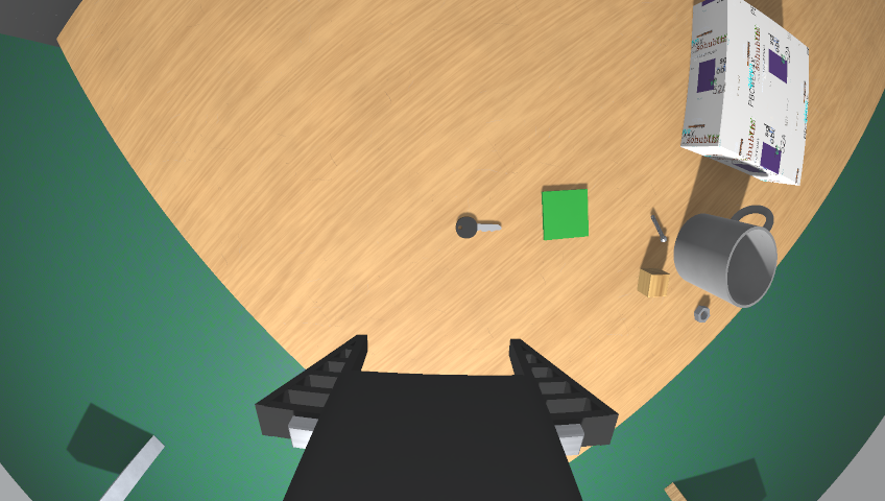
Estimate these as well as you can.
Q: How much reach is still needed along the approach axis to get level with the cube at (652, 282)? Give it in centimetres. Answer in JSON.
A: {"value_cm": 20.9}
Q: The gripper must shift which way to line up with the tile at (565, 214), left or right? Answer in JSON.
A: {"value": "right"}
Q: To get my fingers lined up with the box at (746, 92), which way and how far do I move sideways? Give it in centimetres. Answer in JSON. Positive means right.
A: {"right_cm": 31.8}
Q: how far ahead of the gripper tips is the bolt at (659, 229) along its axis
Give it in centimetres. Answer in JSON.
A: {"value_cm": 23.1}
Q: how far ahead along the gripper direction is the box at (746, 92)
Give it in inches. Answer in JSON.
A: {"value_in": 7.0}
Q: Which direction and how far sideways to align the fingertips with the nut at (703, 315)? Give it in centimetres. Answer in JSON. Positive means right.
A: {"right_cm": 33.4}
